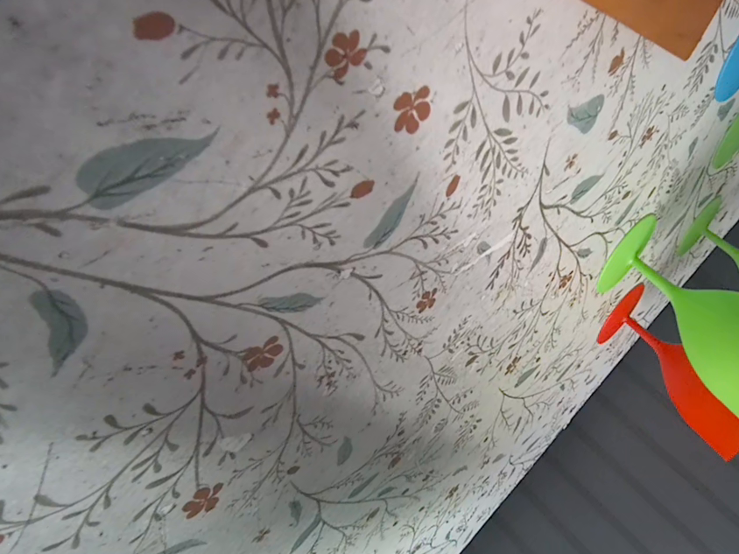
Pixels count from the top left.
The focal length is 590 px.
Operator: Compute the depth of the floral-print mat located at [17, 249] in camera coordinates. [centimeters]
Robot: Roughly 14.4 centimeters from the viewpoint.
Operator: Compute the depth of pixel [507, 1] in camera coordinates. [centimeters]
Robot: Roughly 19.5 centimeters from the viewpoint.
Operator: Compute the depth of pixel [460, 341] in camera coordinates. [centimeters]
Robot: Roughly 33.7 centimeters from the viewpoint.
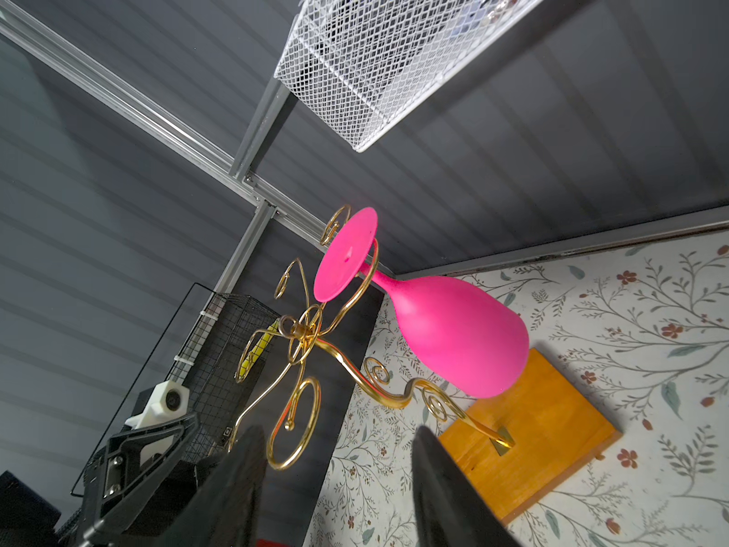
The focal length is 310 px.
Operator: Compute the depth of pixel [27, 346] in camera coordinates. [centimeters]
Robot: Roughly 45.5 centimeters from the viewpoint.
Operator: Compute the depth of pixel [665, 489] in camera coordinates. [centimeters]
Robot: Roughly 30.2 centimeters from the viewpoint.
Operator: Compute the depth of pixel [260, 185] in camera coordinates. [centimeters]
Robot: Roughly 68.1 centimeters from the viewpoint.
